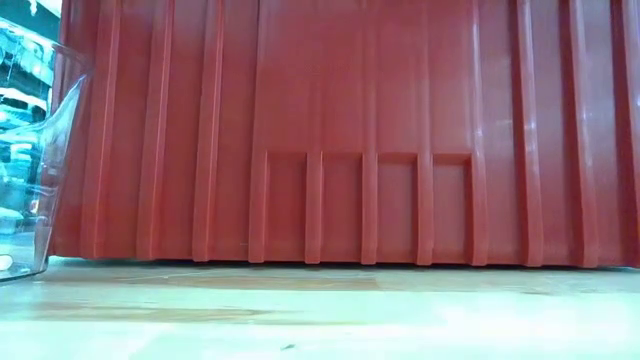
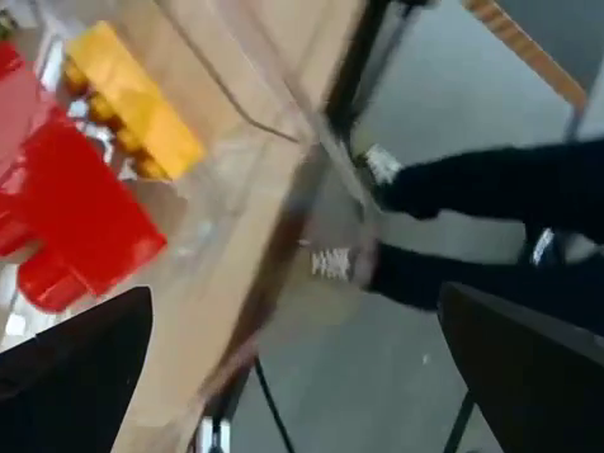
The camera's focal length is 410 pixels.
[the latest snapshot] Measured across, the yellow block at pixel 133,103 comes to 2.9 cm.
